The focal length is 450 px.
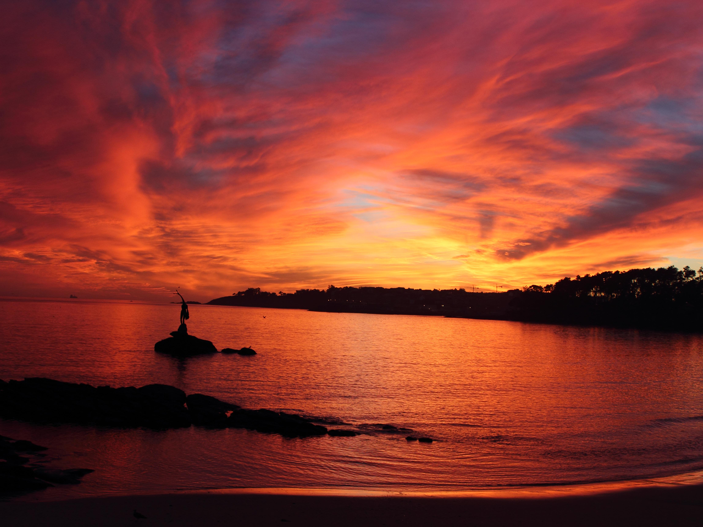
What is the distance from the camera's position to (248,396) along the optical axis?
31.6 m

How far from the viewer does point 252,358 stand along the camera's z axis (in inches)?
2198

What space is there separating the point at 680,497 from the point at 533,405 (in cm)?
1765

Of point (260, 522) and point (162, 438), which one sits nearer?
point (260, 522)

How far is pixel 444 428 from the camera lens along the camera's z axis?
77.0 feet

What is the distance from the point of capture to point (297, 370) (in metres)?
46.1

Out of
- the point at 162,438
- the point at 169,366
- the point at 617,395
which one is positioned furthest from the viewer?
the point at 169,366

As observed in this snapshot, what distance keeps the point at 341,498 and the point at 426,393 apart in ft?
75.2

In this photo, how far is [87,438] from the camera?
1903 cm

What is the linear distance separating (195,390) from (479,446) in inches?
862

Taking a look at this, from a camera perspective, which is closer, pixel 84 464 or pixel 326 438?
pixel 84 464

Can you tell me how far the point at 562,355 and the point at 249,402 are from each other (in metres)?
55.3

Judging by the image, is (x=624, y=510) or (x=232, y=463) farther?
(x=232, y=463)

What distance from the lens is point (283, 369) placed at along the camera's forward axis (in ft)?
154

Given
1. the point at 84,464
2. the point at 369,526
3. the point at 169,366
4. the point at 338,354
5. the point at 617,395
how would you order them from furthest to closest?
the point at 338,354
the point at 169,366
the point at 617,395
the point at 84,464
the point at 369,526

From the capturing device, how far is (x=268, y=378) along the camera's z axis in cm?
3997

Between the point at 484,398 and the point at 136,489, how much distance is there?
2526 cm

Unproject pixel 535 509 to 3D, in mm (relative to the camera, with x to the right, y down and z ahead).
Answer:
(5015, 6708, 12098)

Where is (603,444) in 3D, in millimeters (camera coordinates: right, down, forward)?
(11648, 8406, 20427)

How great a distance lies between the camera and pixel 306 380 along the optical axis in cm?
3948

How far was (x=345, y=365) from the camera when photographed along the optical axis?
5179 centimetres

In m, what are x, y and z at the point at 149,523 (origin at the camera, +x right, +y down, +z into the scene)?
(-4.60, 5.96, 10.45)

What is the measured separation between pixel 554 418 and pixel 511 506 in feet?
52.1
